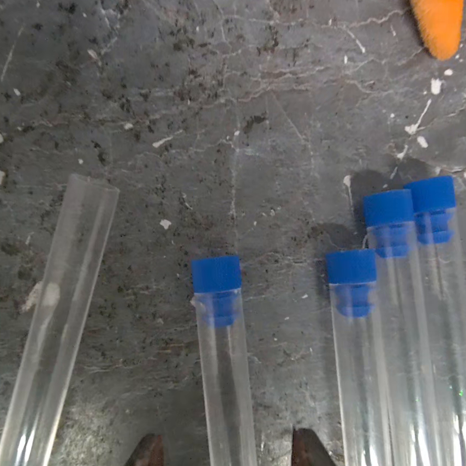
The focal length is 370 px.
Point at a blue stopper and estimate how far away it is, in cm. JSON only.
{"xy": [386, 206], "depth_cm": 12.0}
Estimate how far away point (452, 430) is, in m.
0.133
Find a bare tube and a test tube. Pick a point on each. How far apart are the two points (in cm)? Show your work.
Bare tube: pixel (88, 208), depth ≈ 12.2 cm
Test tube: pixel (215, 272), depth ≈ 11.3 cm
Difference across the image ≈ 4.7 cm
Depth difference = 12.2 - 11.3 = 0.9 cm
Total distance = √(difference across the image² + depth difference²) = √(4.7² + 0.9²) = 4.8 cm
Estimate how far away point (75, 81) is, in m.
0.123
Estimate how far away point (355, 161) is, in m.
0.133
